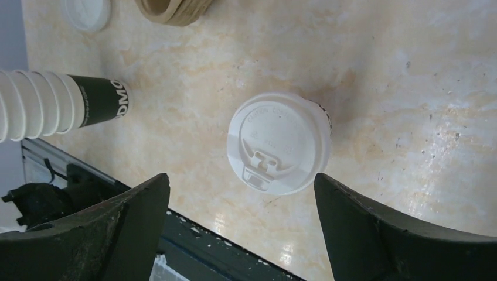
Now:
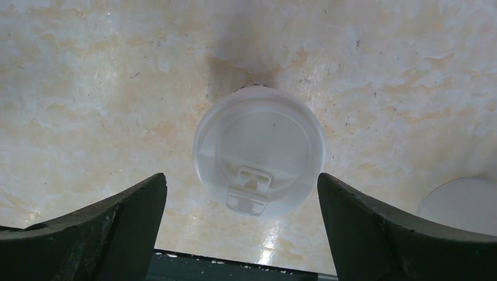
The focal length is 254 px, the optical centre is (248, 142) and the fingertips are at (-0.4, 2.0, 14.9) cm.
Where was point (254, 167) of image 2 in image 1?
[266, 150]
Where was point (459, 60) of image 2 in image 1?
out of view
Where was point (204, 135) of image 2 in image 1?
[233, 120]
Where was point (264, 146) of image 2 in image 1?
[273, 134]
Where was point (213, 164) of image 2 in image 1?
[237, 143]
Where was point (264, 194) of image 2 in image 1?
[271, 175]
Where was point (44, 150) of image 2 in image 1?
[161, 138]
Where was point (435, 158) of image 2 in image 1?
out of view
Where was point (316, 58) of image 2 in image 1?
[363, 78]
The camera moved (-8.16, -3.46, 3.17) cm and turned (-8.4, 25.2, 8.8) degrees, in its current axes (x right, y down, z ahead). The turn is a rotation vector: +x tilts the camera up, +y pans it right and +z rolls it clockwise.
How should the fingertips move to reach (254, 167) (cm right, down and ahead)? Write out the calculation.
Match in image 1: (266, 150)
Lens distortion: small
Without the rotation = (266, 150) rotated by (8.4, -25.2, -8.8) degrees = (148, 118)
Disparity in x = 148 − 254 = -106 px
Pixels from centre = 148 − 248 = -100 px
Depth = (focal length × move right − pixels from centre × move ahead) ÷ disparity = (254 × (-8.16) − (-100) × 3.17) ÷ (-106) = (-2072.64 − (-317)) ÷ (-106) = -1755.64 ÷ (-106) = 16.6 cm
Right of the camera = (x − centre x) × depth ÷ focal length = (254 − 248) × 16.6 ÷ 254 = 0.4 cm
Down from the camera = (y − centre y) × depth ÷ focal length = (167 − 142) × 16.6 ÷ 254 = 1.6 cm
Offset = (right, down, depth) − fingertips = (0.4, 1.6, 16.6) − (-0.4, 2.0, 14.9) = (0.8, -0.4, 1.7) cm
Between the fingers? maybe
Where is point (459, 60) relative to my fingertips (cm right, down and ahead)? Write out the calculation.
Match in image 1: out of view, so can't triangulate
Estimated depth ≈ 25.1 cm
Right of the camera ≈ 21.2 cm
Down from the camera ≈ -8.2 cm
Offset = (right, down, depth) − fingertips = (21.2, -8.2, 25.1) − (-0.4, 2.0, 14.9) = (21.6, -10.2, 10.2) cm
Between the fingers? no
